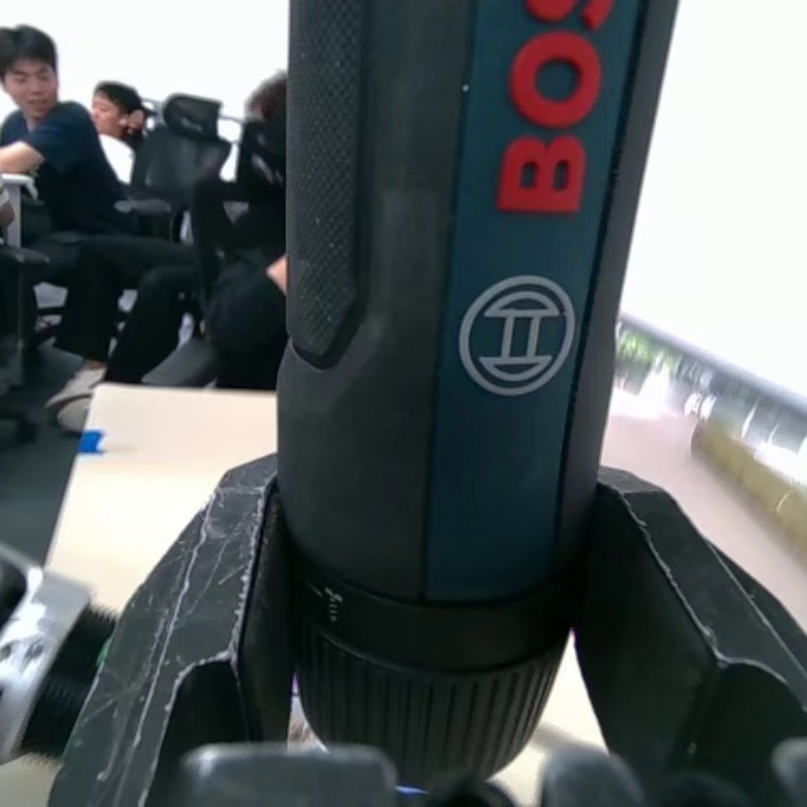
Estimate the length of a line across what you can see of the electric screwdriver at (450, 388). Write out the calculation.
Actual size ≈ 3.4 cm
Endpoints: (279, 384), (609, 393)
Apparent size = √((609 - 279)² + (393 - 384)²) = 330 px
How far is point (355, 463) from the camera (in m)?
0.066
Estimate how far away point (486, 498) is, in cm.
6.6
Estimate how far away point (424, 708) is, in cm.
7.7
